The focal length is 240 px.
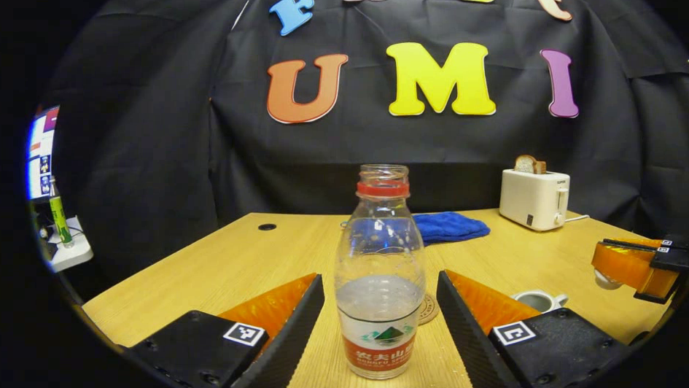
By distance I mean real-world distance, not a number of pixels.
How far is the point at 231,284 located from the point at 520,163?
73.3cm

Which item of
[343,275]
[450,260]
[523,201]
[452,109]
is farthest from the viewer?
[452,109]

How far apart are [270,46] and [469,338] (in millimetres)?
1019

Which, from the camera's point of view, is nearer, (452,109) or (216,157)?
(452,109)

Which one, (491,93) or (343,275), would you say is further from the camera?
(491,93)

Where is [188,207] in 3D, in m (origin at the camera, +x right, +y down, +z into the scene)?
(-0.551, 0.062, 0.674)

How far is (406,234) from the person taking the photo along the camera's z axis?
12.6 cm

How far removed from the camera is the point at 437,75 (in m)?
0.575

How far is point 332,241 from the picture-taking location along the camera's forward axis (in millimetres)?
501

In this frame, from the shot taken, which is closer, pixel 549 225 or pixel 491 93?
pixel 549 225

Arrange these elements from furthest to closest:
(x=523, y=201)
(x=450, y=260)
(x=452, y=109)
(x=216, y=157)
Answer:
(x=216, y=157), (x=452, y=109), (x=523, y=201), (x=450, y=260)

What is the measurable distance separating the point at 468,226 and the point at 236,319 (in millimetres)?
503

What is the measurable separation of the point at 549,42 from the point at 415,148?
683mm

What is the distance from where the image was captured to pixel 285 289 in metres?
0.129

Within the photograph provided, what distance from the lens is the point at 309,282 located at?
0.141m

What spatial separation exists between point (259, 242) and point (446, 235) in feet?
1.373

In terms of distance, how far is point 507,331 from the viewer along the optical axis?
2.32 inches

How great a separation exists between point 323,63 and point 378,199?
744mm

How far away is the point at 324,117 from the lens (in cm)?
68.2

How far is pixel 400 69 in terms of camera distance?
604mm

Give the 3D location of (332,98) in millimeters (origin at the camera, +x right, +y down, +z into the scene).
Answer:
(-47, -340, 672)

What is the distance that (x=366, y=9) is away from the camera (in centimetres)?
59.8

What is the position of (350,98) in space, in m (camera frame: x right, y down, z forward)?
(0.009, -0.335, 0.659)
